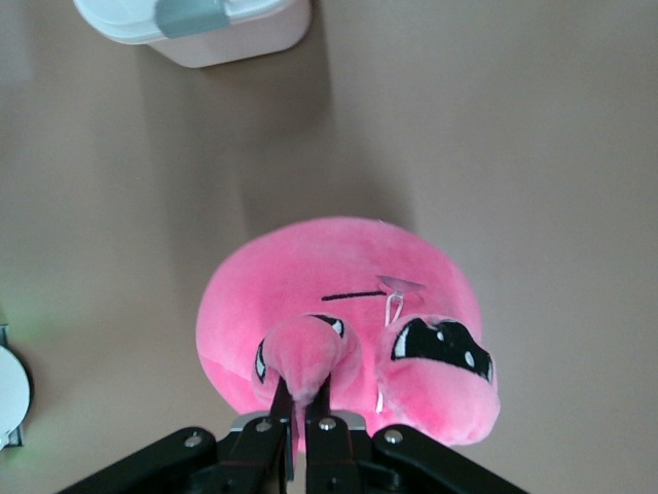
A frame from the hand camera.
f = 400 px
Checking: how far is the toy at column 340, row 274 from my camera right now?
Around 223 millimetres.
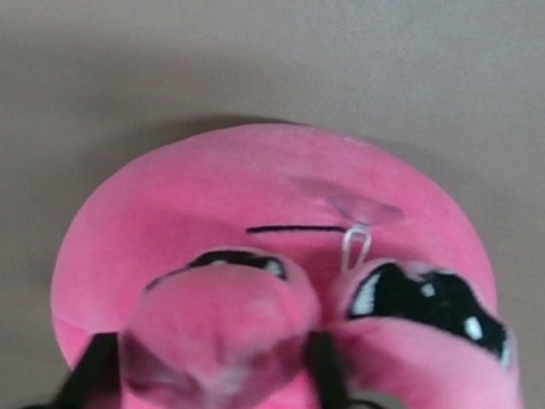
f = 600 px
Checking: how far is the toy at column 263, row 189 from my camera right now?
Around 216 millimetres.
